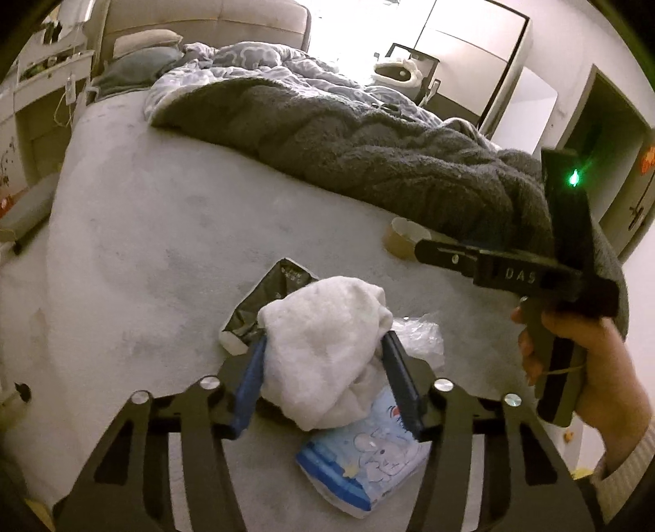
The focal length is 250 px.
Seen from the camera, of point x=464, y=381 and point x=134, y=125 the further one is point x=134, y=125.
Out of point x=373, y=235 and point x=262, y=282, closest to the camera is point x=262, y=282.
The distance between the lens and point x=389, y=366 is 9.9 cm.
The z-distance from the camera to point x=411, y=289 is 21.0 cm.
